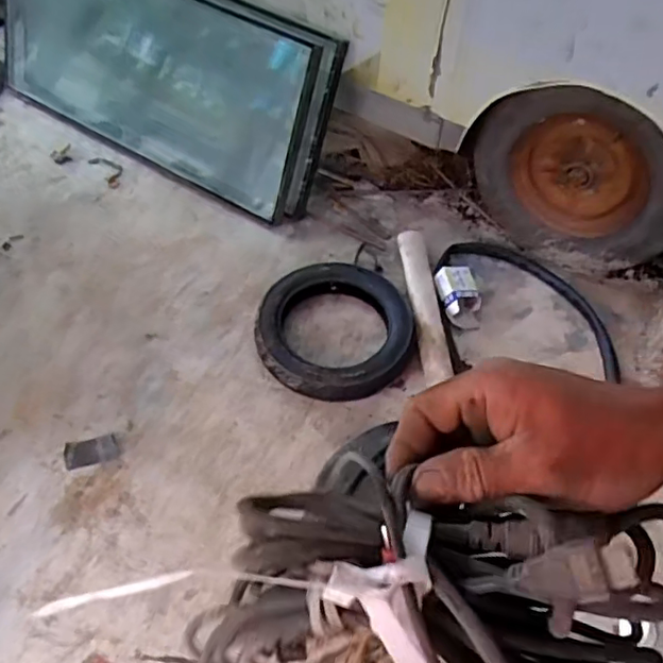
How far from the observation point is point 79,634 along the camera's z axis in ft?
3.552

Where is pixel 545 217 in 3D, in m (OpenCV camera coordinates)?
(0.524, -0.280, 1.538)

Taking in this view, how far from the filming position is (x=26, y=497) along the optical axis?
1239 millimetres

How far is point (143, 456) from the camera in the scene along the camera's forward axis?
128.8 cm

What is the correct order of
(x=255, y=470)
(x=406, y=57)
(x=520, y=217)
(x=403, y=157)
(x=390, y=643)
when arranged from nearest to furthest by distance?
(x=390, y=643) < (x=255, y=470) < (x=406, y=57) < (x=520, y=217) < (x=403, y=157)

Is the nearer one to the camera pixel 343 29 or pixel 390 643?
pixel 390 643

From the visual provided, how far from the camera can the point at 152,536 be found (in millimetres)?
1192

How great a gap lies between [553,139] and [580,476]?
134.4 centimetres

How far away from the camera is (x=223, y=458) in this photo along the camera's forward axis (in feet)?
4.198

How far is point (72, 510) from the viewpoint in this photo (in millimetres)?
1225

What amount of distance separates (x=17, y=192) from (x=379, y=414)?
110.8cm

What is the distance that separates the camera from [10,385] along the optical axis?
1.378 metres

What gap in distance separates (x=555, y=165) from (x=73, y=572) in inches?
53.14

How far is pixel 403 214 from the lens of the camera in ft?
5.467

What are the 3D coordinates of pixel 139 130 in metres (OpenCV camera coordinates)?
(-0.805, -0.845, 2.638)

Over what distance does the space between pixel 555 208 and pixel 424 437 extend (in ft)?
4.451

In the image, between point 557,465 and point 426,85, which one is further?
point 426,85

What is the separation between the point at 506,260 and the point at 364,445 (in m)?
0.654

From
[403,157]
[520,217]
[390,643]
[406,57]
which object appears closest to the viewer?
[390,643]

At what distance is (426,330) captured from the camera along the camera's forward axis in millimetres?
1416

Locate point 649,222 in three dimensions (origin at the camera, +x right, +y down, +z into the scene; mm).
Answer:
(722, -247, 1426)

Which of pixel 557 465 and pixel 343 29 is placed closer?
pixel 557 465

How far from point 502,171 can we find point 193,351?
0.843m
